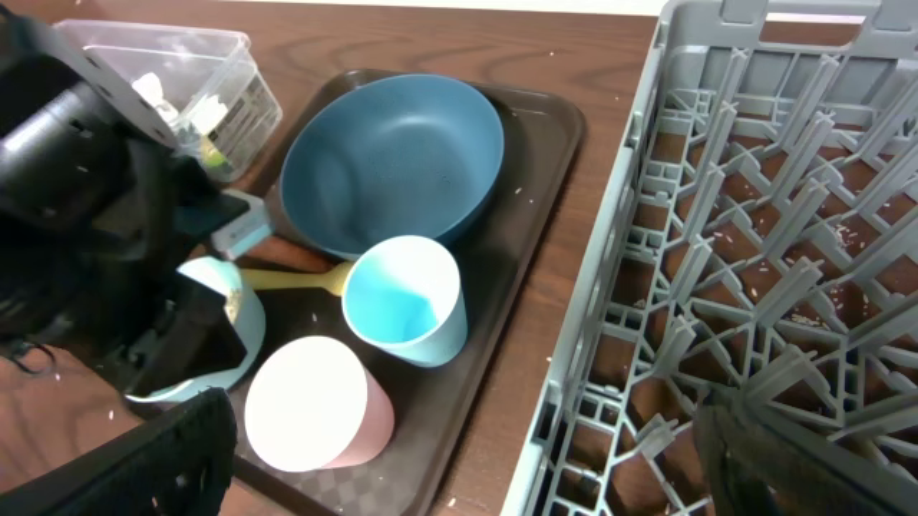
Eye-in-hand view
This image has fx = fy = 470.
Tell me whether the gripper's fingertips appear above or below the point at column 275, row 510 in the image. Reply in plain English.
In the image, the gripper's fingertips are above the point at column 275, row 510.
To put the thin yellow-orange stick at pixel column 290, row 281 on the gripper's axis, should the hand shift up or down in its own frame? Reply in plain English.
In the gripper frame, pointing straight at the thin yellow-orange stick at pixel column 290, row 281 requires the gripper to move down.
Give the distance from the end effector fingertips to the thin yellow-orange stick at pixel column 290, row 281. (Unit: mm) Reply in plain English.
The gap between the jaw tips and the thin yellow-orange stick at pixel column 290, row 281 is about 346 mm.
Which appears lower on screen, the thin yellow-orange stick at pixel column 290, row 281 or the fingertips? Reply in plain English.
In the image, the fingertips appear lower than the thin yellow-orange stick at pixel column 290, row 281.
